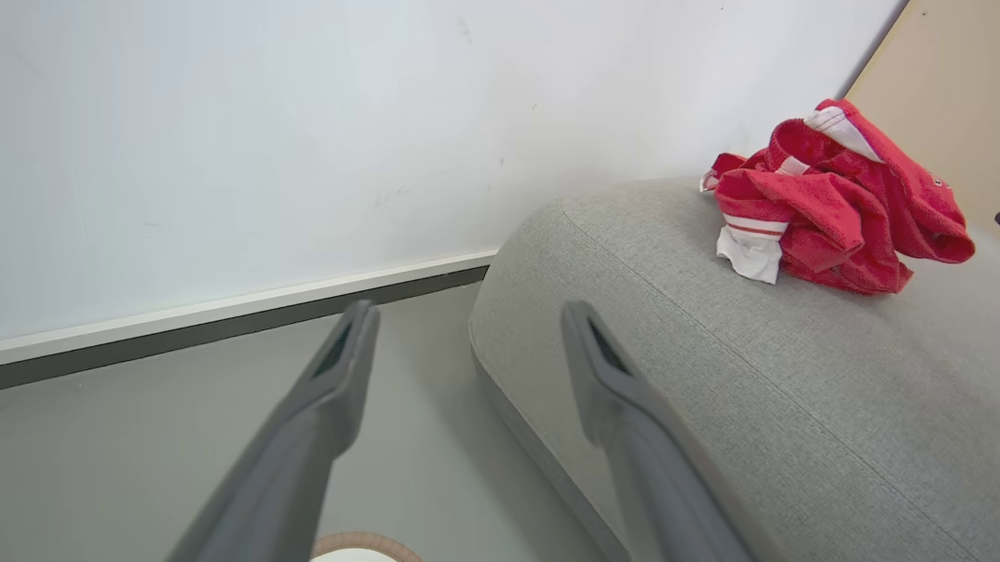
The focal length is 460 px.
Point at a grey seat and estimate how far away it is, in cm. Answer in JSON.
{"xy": [864, 402], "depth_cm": 32.7}
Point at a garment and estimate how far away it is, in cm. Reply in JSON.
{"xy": [831, 202], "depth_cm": 36.2}
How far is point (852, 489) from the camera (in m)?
0.301
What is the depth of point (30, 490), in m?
0.437
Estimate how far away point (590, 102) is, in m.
0.765
